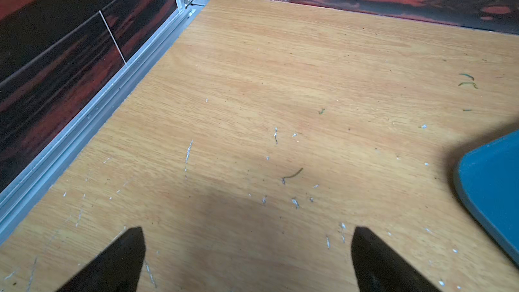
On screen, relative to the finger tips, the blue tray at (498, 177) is higher.
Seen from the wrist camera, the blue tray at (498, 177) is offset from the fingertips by 214 mm right.
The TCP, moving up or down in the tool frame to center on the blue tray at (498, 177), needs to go 36 mm down.
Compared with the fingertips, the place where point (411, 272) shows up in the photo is lower.
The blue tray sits 181 mm from the camera.
